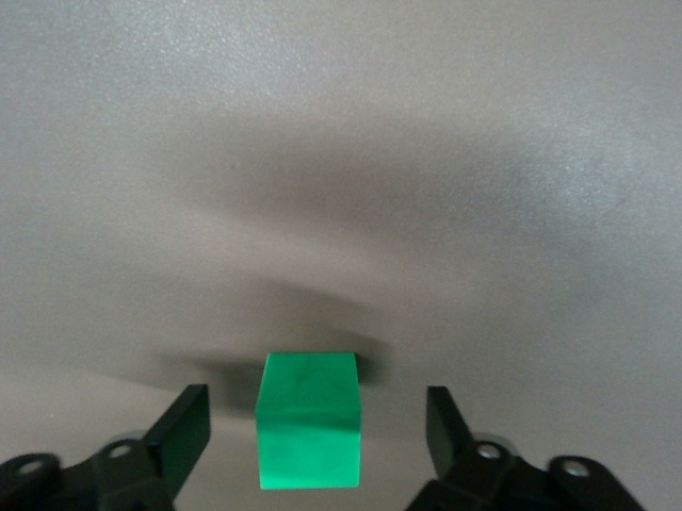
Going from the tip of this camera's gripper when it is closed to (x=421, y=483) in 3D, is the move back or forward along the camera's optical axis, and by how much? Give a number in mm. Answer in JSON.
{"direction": "forward", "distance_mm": 20}

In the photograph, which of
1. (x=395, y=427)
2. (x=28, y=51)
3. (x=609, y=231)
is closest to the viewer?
(x=28, y=51)

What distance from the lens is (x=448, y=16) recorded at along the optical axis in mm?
125

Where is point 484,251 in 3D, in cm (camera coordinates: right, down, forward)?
(5.1, -0.3, 14.9)

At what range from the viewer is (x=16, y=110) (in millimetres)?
130

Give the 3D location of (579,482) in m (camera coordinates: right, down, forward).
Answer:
(0.054, 0.051, 0.094)

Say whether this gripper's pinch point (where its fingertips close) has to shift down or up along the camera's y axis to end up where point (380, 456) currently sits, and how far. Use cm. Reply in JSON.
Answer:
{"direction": "down", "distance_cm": 2.2}

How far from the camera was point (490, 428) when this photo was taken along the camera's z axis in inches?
6.83

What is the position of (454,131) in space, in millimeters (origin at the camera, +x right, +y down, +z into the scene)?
(36, -42, 136)

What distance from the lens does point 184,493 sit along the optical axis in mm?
182

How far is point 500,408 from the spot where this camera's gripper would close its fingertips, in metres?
0.075

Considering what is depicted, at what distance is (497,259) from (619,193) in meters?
0.047

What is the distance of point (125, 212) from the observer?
142 millimetres

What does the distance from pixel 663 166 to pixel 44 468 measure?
0.204 metres

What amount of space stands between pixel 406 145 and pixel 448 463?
0.324 feet

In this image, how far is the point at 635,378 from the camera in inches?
6.62

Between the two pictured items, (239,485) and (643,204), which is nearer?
(643,204)

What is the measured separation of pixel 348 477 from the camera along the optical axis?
0.137 metres

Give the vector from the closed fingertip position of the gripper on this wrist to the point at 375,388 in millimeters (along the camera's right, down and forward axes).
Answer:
(23, -11, 2)

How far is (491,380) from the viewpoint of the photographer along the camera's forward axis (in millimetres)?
166

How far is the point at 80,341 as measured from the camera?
157mm

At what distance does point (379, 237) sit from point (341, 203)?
0.018 metres

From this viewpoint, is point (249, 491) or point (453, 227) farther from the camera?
point (249, 491)

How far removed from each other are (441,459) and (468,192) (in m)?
0.087

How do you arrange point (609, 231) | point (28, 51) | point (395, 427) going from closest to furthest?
point (28, 51) < point (609, 231) < point (395, 427)

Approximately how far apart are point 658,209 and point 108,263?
0.197 meters

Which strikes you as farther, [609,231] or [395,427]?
[395,427]
